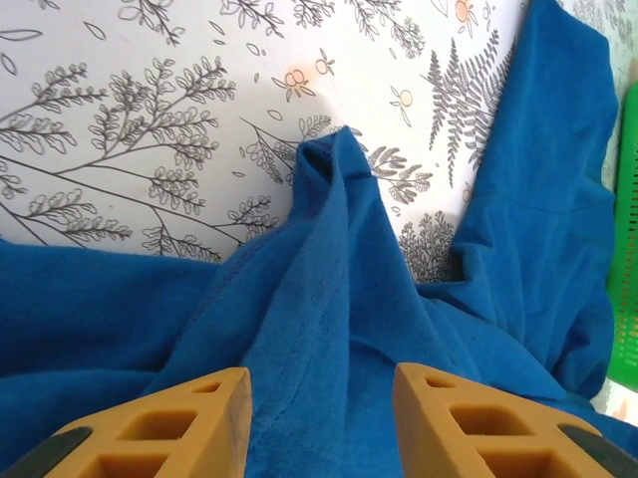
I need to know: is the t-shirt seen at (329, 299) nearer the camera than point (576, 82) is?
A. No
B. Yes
B
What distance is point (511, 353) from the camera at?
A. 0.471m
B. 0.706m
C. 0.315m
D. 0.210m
D
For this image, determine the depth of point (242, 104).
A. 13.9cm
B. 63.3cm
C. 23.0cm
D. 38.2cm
A
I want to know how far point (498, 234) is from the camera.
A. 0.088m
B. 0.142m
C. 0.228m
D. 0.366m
C
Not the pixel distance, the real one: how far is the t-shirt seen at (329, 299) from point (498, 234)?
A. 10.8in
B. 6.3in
B
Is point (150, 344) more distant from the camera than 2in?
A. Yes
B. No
A
